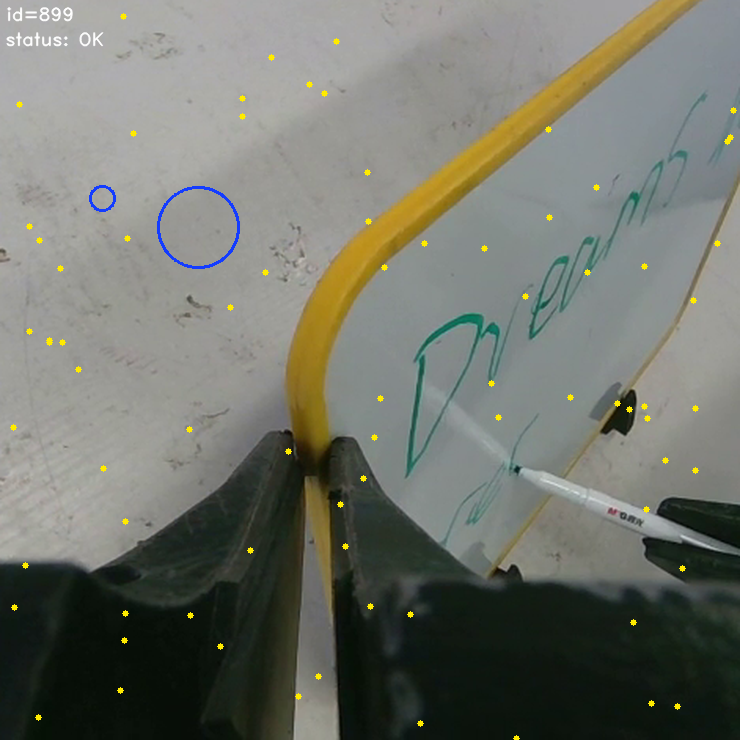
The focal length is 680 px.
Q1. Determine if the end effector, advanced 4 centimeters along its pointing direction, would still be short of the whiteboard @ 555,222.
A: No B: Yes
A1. B: Yes

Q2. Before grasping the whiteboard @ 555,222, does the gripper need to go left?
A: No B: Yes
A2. A: No

